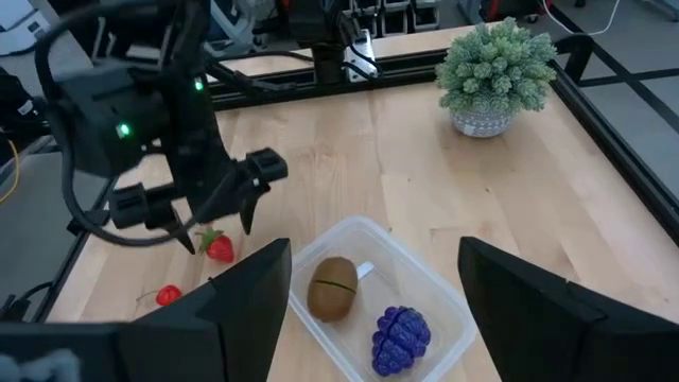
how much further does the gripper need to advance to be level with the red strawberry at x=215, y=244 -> It's 26.8 centimetres.
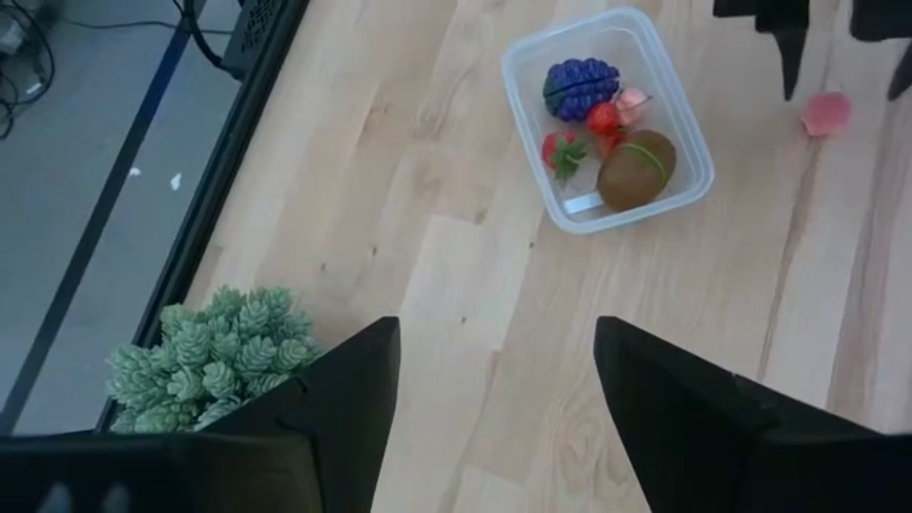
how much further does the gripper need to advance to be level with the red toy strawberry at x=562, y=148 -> It's 28.1 centimetres.
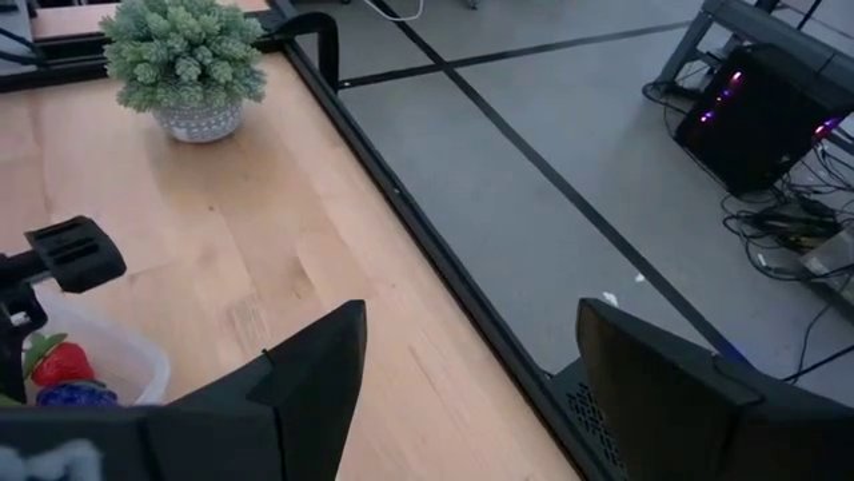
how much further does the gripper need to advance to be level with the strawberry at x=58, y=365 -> It's 15.3 centimetres.
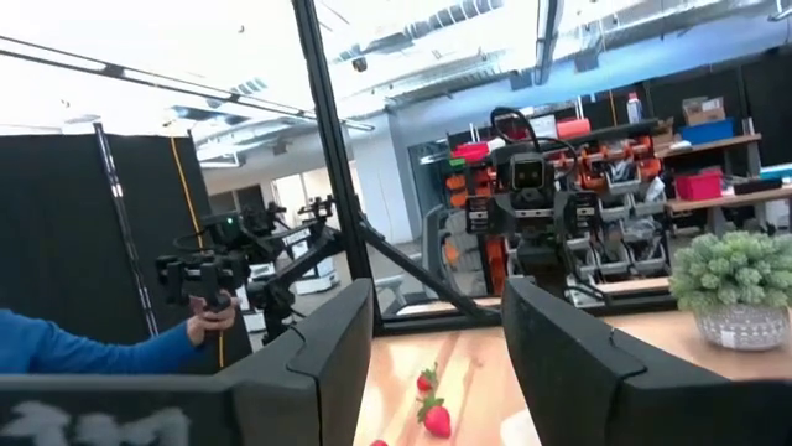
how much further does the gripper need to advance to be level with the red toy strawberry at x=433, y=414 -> It's 26.0 centimetres.
